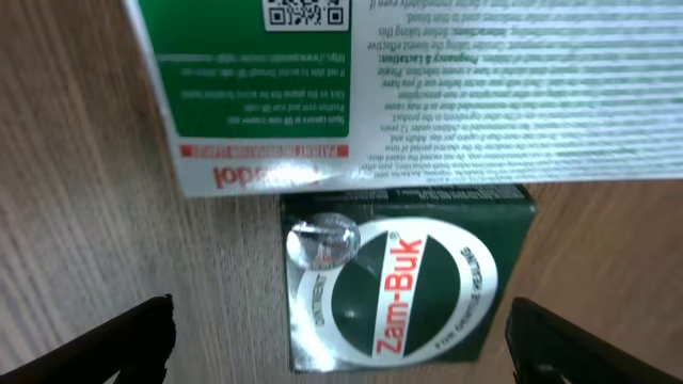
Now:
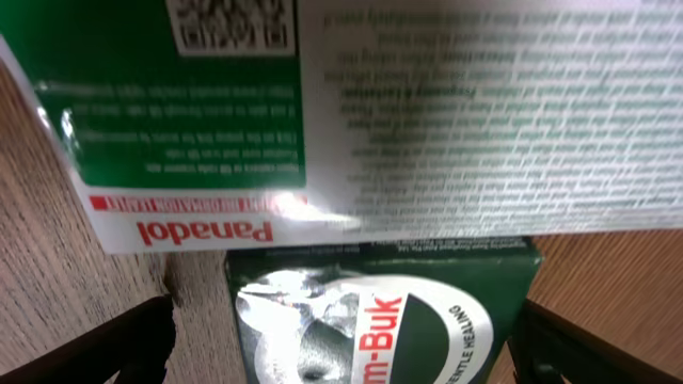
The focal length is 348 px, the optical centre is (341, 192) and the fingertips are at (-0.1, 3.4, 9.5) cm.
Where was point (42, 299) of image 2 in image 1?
[104, 256]
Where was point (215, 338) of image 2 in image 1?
[249, 298]
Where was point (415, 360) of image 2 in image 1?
[431, 301]
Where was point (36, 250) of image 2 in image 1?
[107, 211]
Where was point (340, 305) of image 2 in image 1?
[370, 246]
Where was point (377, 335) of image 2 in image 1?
[400, 276]
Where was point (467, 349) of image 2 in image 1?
[476, 291]
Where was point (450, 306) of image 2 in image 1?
[462, 248]
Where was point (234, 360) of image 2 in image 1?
[265, 318]
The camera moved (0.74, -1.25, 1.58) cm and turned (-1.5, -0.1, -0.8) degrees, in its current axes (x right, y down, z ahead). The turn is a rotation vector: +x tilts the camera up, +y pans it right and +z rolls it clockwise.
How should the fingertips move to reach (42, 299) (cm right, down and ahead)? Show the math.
Match in image 1: (104, 256)
Lens distortion: small
Corrected for the turn = (104, 256) rotated by (1.5, 0.1, 0.8) degrees = (105, 243)
Parallax in x = 105 - 42 = 63 px
Pixels from centre = 105 - 341 = -236 px
Depth = (focal length * move right - pixels from centre * move ahead) / parallax = (348 * 0.74 - (-236) * 1.58) / 63 = (257.52 - (-372.88)) / 63 = 630.4 / 63 = 10.0 cm
Right of the camera = (x - centre x) * depth / focal length = (42 - 341) * 10.0 / 348 = -8.6 cm
Down from the camera = (y - centre y) * depth / focal length = (299 - 192) * 10.0 / 348 = 3.1 cm
From the fingertips = (right, down, depth) - fingertips = (-8.6, 3.1, 10.0) - (-0.1, 3.4, 9.5) = (-8.5, -0.3, 0.5) cm
Would closing now pinch that exact spot? no
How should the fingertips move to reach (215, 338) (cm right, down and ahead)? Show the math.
Match in image 1: (249, 298)
Lens distortion: small
Corrected for the turn = (249, 298) rotated by (1.5, 0.1, 0.8) degrees = (249, 287)
Parallax in y = 287 - 338 = -51 px
Pixels from centre = 287 - 192 = 95 px
Depth = (focal length * move down - pixels from centre * move ahead) / parallax = (348 * (-1.25) - 95 * 1.58) / (-51) = (-435 - 150.1) / (-51) = -585.1 / (-51) = 11.5 cm
Right of the camera = (x - centre x) * depth / focal length = (215 - 341) * 11.5 / 348 = -4.2 cm
Down from the camera = (y - centre y) * depth / focal length = (338 - 192) * 11.5 / 348 = 4.8 cm
From the fingertips = (right, down, depth) - fingertips = (-4.2, 4.8, 11.5) - (-0.1, 3.4, 9.5) = (-4.1, 1.4, 2.0) cm
Would closing now pinch that exact spot? no
